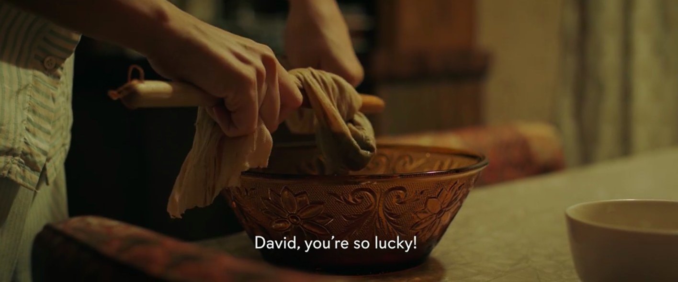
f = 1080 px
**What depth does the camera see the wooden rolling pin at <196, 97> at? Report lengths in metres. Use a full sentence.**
The distance from the camera to the wooden rolling pin at <196, 97> is 0.938 metres.

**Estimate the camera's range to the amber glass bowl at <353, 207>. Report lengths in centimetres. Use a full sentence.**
The range from the camera to the amber glass bowl at <353, 207> is 101.7 centimetres.

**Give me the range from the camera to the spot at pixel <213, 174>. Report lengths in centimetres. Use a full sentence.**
Looking through the camera, the spot at pixel <213, 174> is about 99.6 centimetres away.

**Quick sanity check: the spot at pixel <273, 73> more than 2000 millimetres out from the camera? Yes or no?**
No

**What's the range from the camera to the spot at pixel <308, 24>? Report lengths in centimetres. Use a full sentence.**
In camera coordinates, the spot at pixel <308, 24> has a depth of 126.8 centimetres.

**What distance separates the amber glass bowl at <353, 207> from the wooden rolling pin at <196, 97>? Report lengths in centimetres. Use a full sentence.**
The straight-line distance between the amber glass bowl at <353, 207> and the wooden rolling pin at <196, 97> is 18.8 centimetres.

